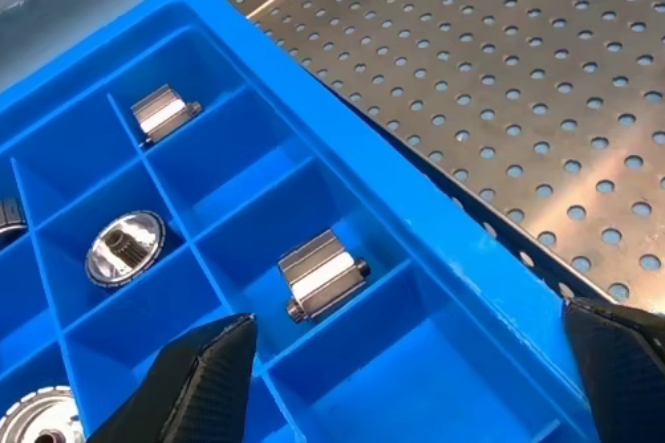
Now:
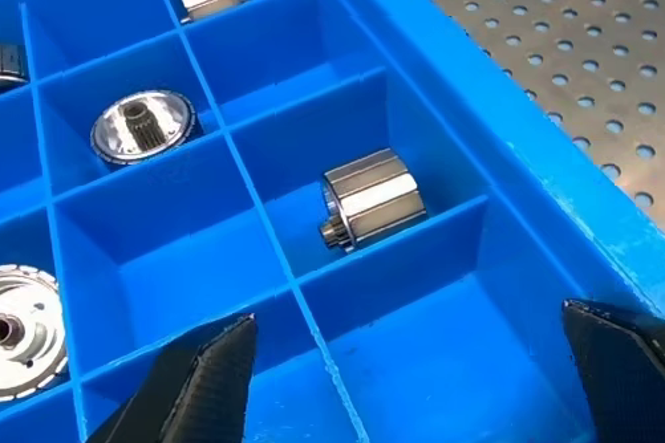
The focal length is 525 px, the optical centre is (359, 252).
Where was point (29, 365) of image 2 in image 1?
out of view
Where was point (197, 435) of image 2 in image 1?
on the gripper
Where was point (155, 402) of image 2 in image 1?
on the gripper
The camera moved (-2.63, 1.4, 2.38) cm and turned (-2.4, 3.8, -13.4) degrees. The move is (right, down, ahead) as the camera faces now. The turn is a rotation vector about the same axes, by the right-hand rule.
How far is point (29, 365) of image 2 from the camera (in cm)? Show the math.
Match in image 1: out of view, so can't triangulate
Depth ~ 15.0 cm
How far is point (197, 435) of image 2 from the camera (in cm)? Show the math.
Match in image 1: it moves with the camera, so can't triangulate
Depth ~ 7.2 cm
